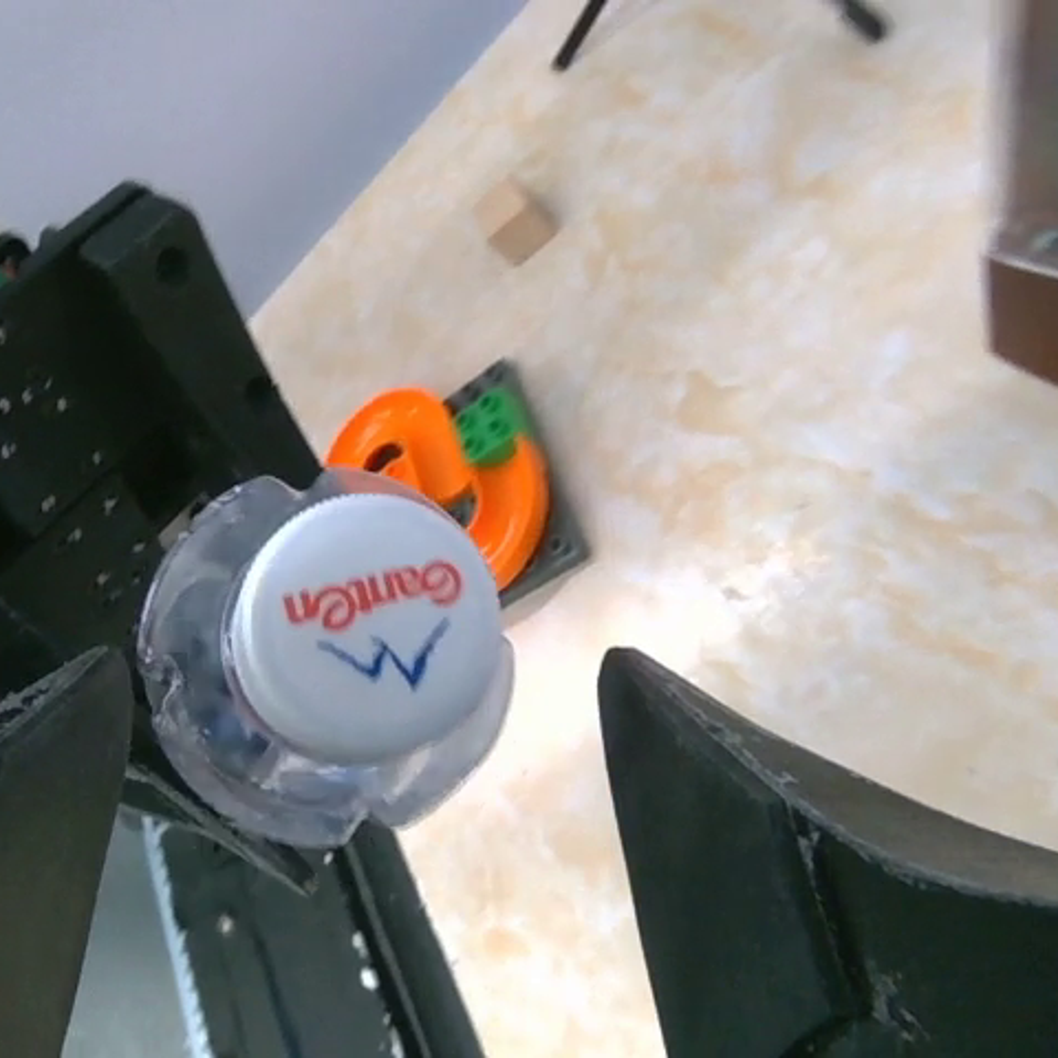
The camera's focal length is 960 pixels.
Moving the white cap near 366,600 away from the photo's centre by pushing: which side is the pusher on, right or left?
right
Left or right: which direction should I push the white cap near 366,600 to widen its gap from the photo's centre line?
left
